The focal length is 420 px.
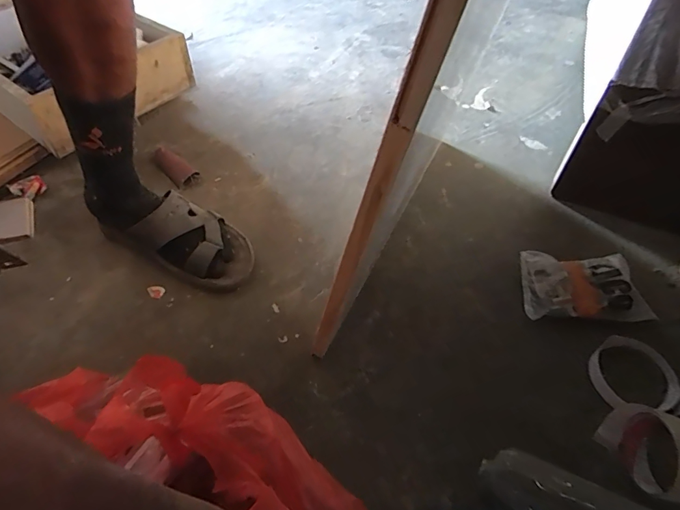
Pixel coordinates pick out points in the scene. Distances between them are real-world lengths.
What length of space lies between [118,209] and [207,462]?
0.376 m

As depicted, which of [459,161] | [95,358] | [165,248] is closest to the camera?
[95,358]

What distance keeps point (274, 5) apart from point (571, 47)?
89.6 cm

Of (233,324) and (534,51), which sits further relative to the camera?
(534,51)

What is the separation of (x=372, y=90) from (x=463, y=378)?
28.42 inches

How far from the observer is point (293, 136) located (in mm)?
865

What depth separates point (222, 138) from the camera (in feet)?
2.770

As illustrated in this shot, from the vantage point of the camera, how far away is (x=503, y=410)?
51.2 centimetres

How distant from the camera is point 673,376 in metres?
0.555

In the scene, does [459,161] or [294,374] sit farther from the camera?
[459,161]

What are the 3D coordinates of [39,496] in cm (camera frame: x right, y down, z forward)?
(-13.0, 10.4, 17.1)

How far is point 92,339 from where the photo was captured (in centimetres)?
53.2

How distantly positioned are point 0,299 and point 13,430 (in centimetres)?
47.9

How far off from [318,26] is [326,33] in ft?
0.176

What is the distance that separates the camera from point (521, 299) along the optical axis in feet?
2.040

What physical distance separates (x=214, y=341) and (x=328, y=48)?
0.924 metres

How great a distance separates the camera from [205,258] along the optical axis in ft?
1.911

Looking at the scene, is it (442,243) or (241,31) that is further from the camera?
(241,31)

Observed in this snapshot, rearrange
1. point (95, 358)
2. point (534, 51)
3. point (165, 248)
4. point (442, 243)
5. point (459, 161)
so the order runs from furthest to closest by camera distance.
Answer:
1. point (534, 51)
2. point (459, 161)
3. point (442, 243)
4. point (165, 248)
5. point (95, 358)

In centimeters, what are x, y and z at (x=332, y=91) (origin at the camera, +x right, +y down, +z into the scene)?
(-1.9, -38.5, 98.8)

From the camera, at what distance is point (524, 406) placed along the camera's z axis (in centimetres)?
51.8

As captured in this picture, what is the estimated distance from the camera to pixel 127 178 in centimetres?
55.3

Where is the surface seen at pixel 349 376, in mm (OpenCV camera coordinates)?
(10, 153, 532)
